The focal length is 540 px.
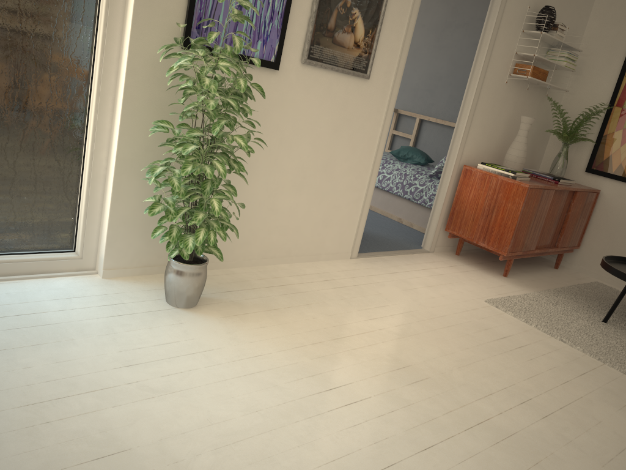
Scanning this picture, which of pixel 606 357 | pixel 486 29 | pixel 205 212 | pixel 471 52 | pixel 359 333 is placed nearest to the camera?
pixel 205 212

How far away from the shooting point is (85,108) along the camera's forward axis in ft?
7.81

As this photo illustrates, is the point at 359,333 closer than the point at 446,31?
Yes

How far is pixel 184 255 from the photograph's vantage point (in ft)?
7.72

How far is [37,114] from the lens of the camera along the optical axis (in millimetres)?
2266

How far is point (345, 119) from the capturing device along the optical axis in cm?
323

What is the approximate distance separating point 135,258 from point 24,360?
88 cm

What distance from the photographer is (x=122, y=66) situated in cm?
234

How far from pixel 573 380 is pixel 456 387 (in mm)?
725

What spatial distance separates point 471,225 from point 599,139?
1.52 meters

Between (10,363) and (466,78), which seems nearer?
(10,363)

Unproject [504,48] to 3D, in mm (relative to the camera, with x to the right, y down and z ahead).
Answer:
(1418, -1353, 4012)

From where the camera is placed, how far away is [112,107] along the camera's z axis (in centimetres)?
242

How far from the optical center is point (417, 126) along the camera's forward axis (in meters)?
5.95

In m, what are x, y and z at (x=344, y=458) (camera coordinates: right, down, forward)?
(0.10, 0.72, 1.71)

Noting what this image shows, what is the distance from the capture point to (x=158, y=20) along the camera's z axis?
2336 millimetres

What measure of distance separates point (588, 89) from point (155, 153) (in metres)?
3.86

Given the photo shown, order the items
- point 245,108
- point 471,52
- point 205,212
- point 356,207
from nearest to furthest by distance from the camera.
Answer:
point 245,108 → point 205,212 → point 356,207 → point 471,52

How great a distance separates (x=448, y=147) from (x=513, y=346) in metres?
3.25

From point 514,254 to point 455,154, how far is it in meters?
0.86

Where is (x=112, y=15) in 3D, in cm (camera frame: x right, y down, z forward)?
(-85, -91, 229)

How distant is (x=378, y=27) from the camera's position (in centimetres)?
313

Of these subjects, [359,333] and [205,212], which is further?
[359,333]
